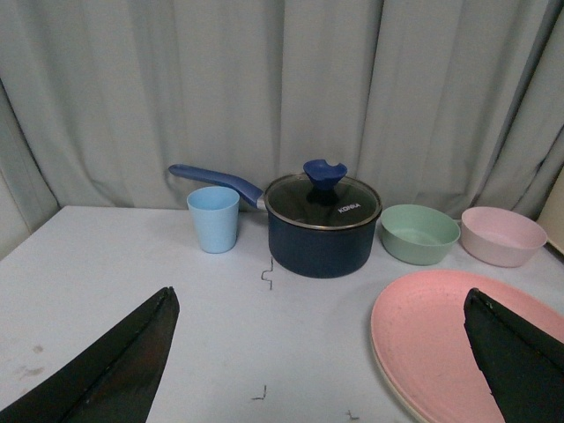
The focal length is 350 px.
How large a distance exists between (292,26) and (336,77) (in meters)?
0.09

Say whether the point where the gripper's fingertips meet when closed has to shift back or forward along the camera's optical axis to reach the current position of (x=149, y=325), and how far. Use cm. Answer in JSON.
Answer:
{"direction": "back", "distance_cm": 1.9}

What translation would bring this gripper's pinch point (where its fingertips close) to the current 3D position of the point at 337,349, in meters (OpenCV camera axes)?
(0.053, 0.127, 0.290)

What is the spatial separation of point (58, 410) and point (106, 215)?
0.64 metres

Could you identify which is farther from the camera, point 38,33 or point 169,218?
point 169,218

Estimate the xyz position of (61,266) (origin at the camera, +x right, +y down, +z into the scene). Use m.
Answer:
(-0.323, 0.073, 0.511)

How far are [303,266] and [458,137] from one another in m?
0.32

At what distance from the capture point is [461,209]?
61.6 cm

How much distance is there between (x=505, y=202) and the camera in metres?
0.61

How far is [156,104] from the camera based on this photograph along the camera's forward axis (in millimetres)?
522

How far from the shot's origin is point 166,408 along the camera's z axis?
1.086 ft

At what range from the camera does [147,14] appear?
1.504ft

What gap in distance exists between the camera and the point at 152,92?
1.665 ft

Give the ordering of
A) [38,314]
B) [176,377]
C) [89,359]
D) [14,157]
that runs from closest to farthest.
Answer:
[89,359]
[176,377]
[38,314]
[14,157]

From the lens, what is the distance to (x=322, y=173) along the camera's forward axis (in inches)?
18.94

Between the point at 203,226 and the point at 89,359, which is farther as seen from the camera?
the point at 203,226

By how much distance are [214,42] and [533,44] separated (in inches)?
17.07

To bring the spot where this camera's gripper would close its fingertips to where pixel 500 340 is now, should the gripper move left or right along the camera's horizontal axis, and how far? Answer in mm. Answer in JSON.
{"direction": "right", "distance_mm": 44}

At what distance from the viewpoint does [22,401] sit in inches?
2.40

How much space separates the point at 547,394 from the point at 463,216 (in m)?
0.56

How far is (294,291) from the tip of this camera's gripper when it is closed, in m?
0.38

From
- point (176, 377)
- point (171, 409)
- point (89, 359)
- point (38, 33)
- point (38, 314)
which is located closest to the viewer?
point (89, 359)

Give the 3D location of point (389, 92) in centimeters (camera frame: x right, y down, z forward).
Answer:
(15.3, -17.6, 49.6)

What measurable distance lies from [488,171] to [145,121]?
0.56m

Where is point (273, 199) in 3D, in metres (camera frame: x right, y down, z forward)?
(-0.012, -0.024, 0.506)

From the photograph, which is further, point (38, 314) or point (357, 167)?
point (357, 167)

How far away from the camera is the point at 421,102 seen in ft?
1.66
